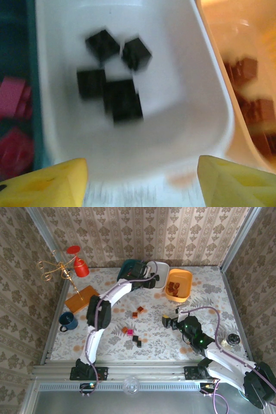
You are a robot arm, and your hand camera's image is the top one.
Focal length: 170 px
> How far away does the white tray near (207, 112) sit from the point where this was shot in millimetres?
about 178 mm
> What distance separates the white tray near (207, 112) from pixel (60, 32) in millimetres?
about 187 mm
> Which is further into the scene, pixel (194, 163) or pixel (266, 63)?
pixel (266, 63)
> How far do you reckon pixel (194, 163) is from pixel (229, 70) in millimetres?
about 143 mm
